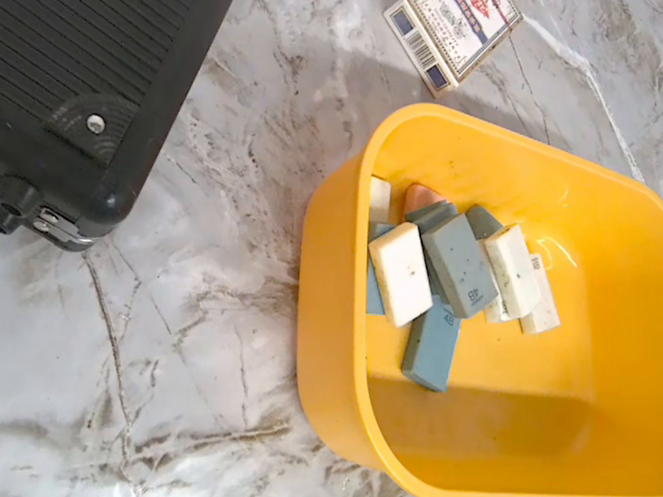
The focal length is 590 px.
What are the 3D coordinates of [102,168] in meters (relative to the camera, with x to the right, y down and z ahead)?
(-0.077, -0.025, 0.189)

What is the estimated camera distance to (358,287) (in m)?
0.246

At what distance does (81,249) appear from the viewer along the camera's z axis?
0.230m

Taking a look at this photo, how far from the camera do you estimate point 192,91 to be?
28.6 cm

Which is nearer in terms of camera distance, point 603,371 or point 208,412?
point 208,412

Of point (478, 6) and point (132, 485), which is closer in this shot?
point (132, 485)

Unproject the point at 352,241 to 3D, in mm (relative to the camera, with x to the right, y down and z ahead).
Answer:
(7, -2, 252)

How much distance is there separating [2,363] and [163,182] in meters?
0.102

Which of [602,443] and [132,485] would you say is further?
[602,443]

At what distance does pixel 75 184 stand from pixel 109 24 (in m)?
0.057

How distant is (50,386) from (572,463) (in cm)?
30.0

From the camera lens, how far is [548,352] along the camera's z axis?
39.8 centimetres

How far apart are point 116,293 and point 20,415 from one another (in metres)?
0.060

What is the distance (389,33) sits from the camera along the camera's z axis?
37.4 cm

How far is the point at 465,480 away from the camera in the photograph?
28.4cm

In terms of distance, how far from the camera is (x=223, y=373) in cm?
27.0

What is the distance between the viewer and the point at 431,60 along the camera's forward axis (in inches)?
14.67

